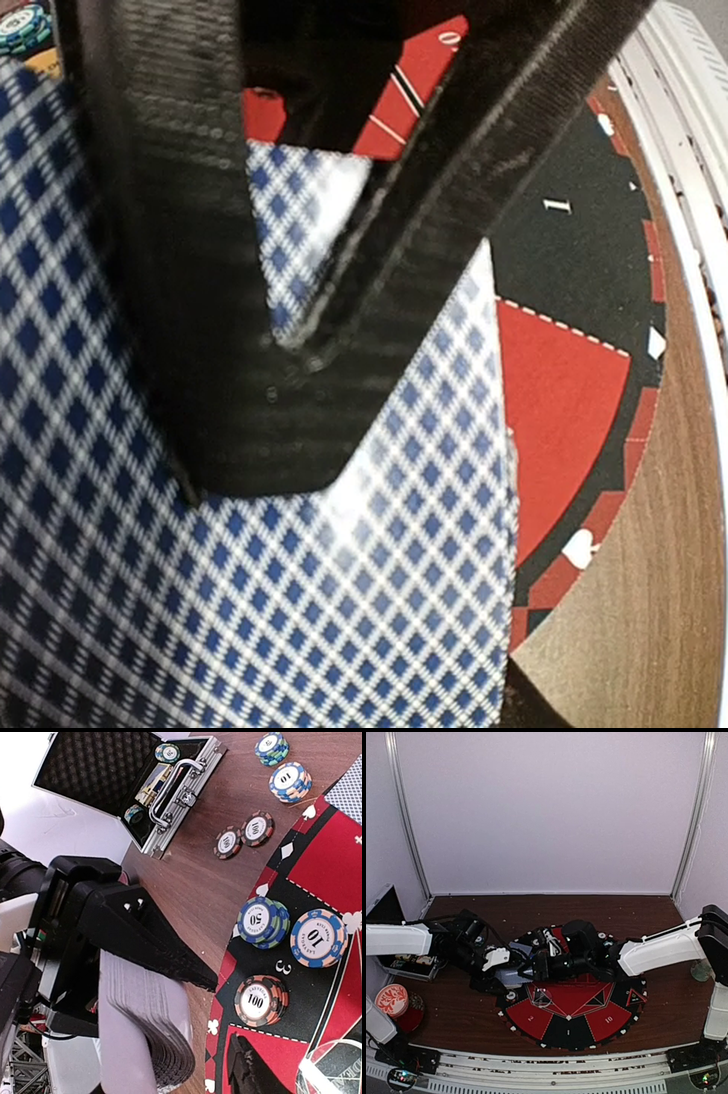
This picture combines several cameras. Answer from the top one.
Let me know the depth of the deck at pixel x=334, y=609.

approximately 0.051 m

Let me know the depth of pixel x=584, y=357.

approximately 0.194 m

Let me know the depth of pixel x=602, y=386.

approximately 0.191 m

Let me know the depth of pixel x=578, y=386.

approximately 0.190 m

Let me know the depth of pixel x=223, y=405.

approximately 0.042 m

Let me know the depth of pixel x=707, y=451.

approximately 0.189 m

